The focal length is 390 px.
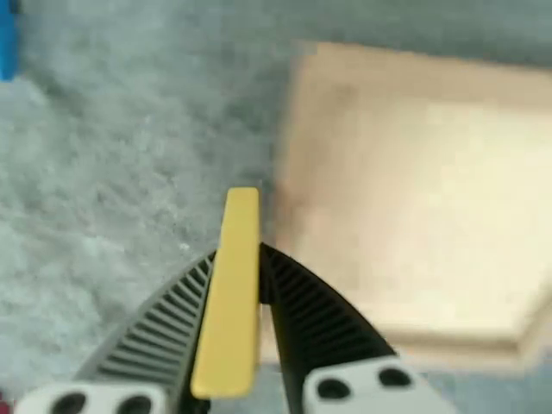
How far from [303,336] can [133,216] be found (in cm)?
7.7

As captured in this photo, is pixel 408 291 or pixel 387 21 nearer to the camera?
pixel 387 21

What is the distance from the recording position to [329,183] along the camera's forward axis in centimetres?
12.4

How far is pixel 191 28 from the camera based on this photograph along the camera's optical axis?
0.103 m

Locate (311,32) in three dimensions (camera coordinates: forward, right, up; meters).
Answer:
(0.104, 0.010, 0.047)

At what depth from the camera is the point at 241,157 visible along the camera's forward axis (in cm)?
12.3

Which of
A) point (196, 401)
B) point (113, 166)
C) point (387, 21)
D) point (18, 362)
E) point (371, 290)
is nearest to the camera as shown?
point (196, 401)

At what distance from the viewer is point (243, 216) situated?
4.40 inches

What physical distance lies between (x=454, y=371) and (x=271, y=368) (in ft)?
0.274

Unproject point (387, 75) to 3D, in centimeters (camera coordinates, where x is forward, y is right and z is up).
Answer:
(10.2, 3.0, 3.5)

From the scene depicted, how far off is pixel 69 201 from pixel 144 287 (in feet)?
0.140

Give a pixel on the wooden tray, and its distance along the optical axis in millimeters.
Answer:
(406, 65), 101 millimeters

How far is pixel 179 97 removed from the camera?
0.113 meters

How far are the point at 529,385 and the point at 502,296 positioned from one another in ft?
0.249

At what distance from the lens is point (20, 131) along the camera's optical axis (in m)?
0.118

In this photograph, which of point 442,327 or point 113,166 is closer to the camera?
point 113,166

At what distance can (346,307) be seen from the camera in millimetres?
95

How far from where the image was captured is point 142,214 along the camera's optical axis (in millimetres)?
134
